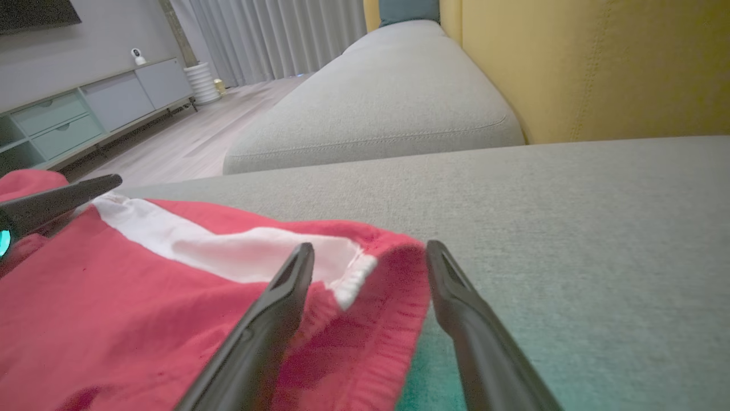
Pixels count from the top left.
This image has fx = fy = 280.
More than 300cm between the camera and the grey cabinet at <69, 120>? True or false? false
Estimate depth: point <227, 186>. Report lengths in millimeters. 309
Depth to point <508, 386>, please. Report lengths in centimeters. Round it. 6
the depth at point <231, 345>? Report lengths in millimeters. 67
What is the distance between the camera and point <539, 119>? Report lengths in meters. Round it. 0.43
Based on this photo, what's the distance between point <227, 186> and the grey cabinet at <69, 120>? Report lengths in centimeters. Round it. 231
